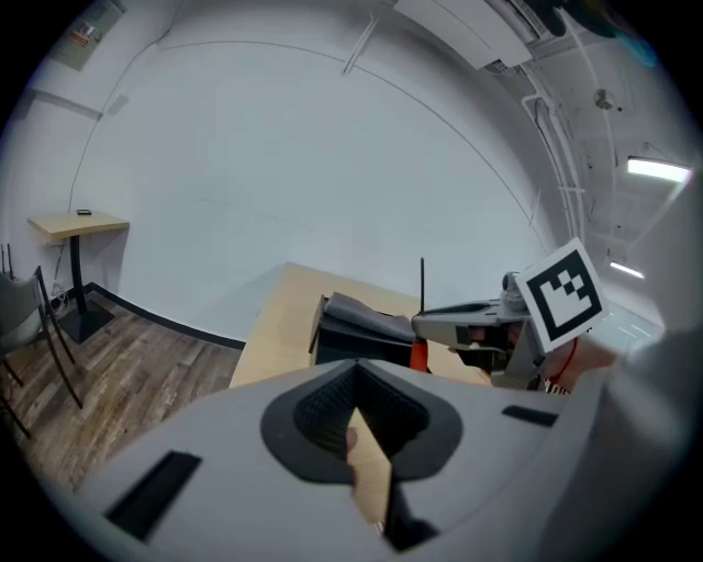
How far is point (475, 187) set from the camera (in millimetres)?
1075

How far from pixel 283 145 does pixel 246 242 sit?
22.69 inches

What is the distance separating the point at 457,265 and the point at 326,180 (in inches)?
47.18

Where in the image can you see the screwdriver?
(423, 289)

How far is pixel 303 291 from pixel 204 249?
73.6 centimetres

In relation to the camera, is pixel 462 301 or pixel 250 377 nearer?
pixel 250 377

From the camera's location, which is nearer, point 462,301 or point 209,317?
point 209,317

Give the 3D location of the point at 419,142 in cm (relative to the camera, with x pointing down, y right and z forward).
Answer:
(-93.4, 44.7, 86.8)

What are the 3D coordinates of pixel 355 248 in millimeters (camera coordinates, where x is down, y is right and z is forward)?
(-204, 20, 1011)

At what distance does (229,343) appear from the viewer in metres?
0.998

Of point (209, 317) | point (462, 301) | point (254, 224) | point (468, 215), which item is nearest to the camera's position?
point (254, 224)

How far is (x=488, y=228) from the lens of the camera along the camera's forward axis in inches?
48.83

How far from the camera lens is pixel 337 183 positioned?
0.858m

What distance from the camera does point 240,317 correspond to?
3.190 feet

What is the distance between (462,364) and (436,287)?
2.988ft

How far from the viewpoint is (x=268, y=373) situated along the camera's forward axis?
9.42 inches

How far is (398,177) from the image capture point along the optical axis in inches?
36.34

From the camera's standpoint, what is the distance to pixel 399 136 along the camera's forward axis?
83.1 cm
